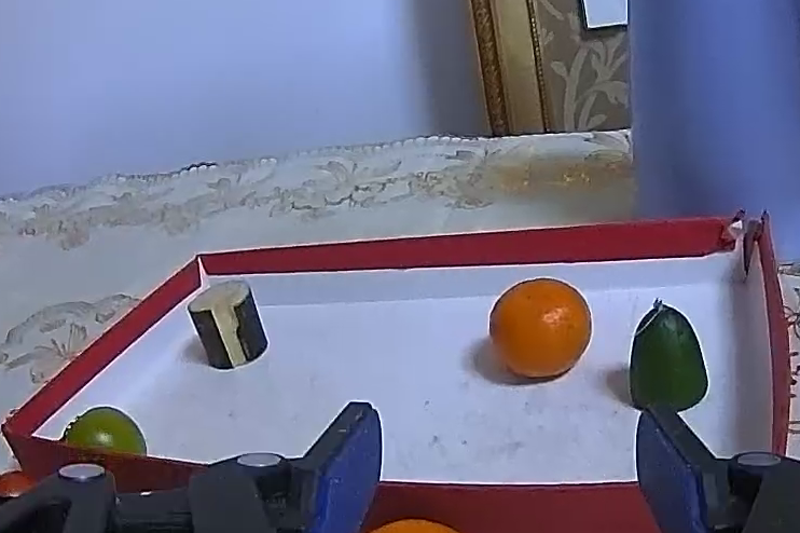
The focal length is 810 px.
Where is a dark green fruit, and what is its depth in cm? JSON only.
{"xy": [665, 373], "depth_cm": 30.4}
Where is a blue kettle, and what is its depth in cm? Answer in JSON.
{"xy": [767, 76], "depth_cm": 38.9}
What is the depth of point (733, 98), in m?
0.40
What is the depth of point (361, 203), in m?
0.61
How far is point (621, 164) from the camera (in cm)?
61.6
